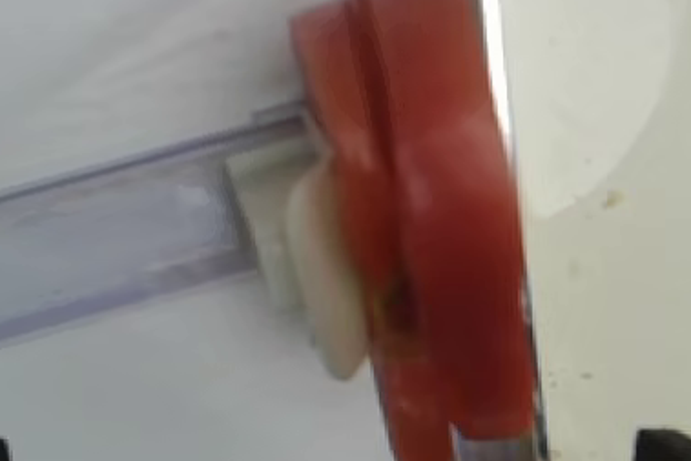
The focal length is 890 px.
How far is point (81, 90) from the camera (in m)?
0.188
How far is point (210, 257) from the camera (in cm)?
20.8
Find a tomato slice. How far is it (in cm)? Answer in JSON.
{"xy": [458, 225], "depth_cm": 13.1}
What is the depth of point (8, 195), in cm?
19.4
